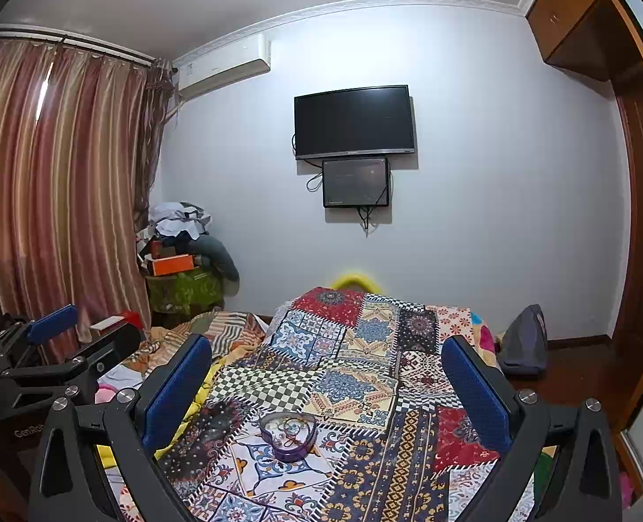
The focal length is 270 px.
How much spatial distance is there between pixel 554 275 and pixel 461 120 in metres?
1.167

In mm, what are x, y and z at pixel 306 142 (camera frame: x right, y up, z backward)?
(-94, 737, -1587)

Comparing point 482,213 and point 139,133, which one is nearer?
point 482,213

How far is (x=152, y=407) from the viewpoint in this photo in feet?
0.215

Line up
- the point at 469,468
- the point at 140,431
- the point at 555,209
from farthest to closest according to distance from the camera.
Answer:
the point at 555,209 > the point at 469,468 > the point at 140,431

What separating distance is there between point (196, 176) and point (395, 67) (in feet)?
5.498

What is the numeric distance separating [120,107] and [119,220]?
0.941m

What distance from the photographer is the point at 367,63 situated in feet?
4.675

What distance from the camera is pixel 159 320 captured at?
1.757m

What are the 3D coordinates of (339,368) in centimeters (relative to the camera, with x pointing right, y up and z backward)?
(4.4, -26.5, -63.7)

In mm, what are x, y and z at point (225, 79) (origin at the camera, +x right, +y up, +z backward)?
(-750, 1417, -1706)

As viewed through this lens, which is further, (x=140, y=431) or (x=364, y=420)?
(x=364, y=420)

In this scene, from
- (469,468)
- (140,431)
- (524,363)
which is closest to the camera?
(140,431)

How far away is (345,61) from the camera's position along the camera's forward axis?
146.3cm

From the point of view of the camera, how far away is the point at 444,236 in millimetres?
1518

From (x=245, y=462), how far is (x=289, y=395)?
0.191 m

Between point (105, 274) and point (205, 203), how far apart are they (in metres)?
0.962

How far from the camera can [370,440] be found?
398 millimetres

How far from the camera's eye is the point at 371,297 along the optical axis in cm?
104.9

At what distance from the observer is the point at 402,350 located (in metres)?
0.804

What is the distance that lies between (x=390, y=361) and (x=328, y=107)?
4.777 feet

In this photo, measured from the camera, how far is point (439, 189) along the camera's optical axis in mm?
1472

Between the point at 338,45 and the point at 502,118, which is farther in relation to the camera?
the point at 338,45
